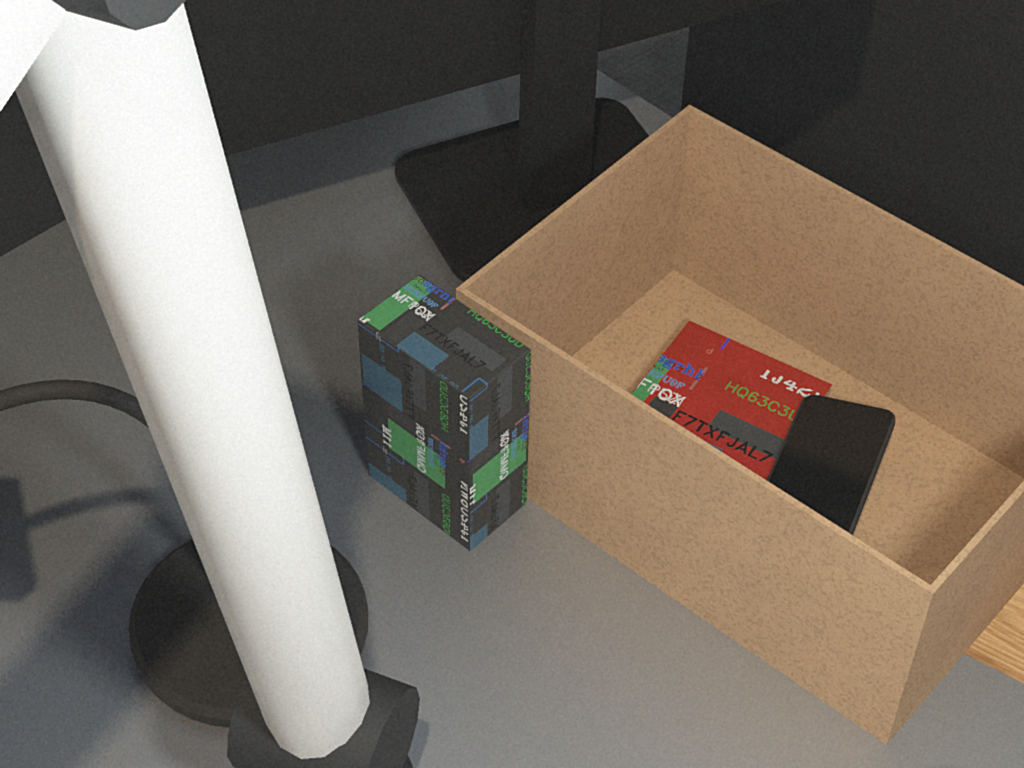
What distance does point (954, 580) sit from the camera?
1.139 meters

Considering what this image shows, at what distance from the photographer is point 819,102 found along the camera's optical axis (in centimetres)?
205.1

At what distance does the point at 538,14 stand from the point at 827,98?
2.319ft

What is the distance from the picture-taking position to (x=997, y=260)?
1.978 metres

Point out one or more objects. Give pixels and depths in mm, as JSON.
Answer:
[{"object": "box", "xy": [445, 410], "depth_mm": 1247}]

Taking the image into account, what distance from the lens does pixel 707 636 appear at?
129.4cm

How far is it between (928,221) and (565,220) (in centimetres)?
80.0

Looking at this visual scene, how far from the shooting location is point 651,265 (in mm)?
1491

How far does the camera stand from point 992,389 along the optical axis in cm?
135.6

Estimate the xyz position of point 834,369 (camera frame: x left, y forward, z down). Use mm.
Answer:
(-250, 1457, -11)

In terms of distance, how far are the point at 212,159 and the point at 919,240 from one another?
0.756 metres

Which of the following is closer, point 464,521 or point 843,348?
point 464,521

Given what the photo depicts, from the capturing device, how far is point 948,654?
124.4 cm

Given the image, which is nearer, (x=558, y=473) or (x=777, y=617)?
(x=777, y=617)

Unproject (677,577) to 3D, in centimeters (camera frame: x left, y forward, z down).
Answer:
(-11.4, 129.5, 13.3)

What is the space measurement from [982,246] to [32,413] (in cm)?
103.9

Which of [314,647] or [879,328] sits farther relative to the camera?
[879,328]

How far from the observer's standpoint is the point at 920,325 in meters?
1.369
